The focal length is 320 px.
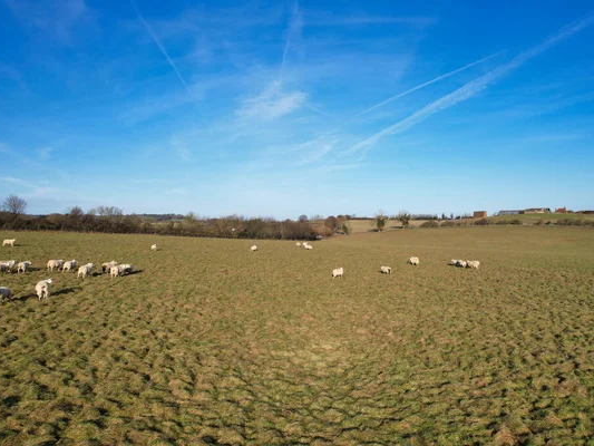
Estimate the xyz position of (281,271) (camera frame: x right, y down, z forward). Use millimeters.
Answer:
(-1285, 4099, 26719)

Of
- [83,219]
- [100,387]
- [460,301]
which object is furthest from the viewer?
[83,219]

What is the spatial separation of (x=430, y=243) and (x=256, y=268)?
166ft

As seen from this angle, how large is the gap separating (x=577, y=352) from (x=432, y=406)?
6631 millimetres

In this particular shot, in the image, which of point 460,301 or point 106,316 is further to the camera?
point 460,301

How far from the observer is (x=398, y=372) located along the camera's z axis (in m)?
9.87

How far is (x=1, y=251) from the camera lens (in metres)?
26.5

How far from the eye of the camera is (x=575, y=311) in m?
15.4

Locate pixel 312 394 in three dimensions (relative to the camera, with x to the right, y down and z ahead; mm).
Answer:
(442, 4789, 8883)

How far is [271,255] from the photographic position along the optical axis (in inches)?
1472

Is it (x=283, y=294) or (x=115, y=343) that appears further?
(x=283, y=294)

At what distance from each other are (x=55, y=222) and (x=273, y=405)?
73.7m

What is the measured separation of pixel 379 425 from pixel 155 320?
10.0 meters

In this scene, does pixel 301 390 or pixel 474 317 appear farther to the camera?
pixel 474 317

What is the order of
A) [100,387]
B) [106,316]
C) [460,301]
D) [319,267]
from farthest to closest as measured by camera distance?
[319,267] → [460,301] → [106,316] → [100,387]

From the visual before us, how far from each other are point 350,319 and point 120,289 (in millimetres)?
12643

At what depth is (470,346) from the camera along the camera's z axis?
11.6 meters

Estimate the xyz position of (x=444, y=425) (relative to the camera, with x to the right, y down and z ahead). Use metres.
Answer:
(3.34, 4.59, 7.14)

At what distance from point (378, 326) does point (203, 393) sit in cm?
832

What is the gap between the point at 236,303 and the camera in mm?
17026

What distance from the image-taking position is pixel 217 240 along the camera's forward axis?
60989 millimetres

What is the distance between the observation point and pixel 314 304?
17.4m

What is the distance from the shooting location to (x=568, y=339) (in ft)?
38.7
